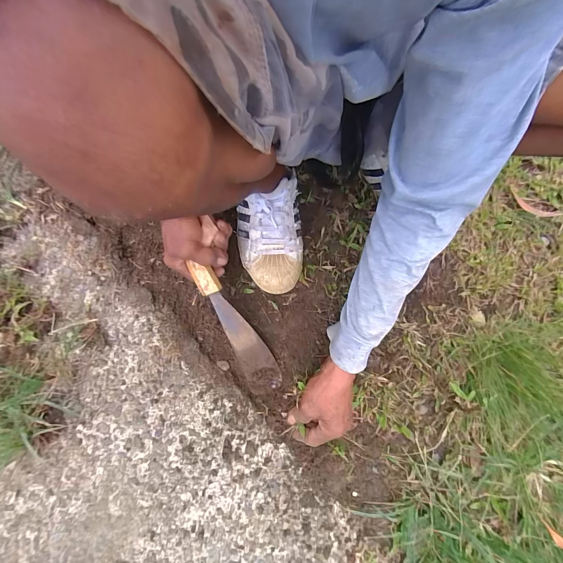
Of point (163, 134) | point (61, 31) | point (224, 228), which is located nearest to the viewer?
point (61, 31)

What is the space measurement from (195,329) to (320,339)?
0.692 ft

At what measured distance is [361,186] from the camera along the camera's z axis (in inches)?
21.09

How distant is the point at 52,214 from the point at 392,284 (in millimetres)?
603

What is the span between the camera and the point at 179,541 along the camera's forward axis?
0.43 meters

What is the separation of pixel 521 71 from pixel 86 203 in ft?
0.94

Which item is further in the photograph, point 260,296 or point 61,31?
point 260,296

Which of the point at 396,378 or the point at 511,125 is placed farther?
the point at 396,378

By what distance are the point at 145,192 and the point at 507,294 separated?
569 mm

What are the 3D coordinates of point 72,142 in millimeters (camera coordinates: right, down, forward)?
(-79, -52, 113)

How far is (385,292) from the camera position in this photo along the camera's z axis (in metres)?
0.36

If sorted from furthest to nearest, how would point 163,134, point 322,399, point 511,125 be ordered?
point 322,399 > point 511,125 > point 163,134

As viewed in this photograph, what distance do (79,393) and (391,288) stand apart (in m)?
0.50

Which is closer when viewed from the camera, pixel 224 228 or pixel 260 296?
pixel 224 228

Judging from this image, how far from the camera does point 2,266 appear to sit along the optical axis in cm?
52.5

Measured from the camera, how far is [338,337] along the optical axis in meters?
0.40

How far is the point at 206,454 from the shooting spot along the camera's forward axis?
0.46m

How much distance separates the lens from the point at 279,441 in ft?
1.52

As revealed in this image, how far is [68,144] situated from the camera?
114mm

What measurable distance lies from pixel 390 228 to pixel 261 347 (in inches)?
10.31

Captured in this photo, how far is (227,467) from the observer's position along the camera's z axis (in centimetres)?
45.5

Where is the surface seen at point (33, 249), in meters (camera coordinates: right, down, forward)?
(-0.444, -0.058, 0.539)

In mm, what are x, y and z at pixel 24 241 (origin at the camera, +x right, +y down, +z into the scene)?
(-464, -72, 543)
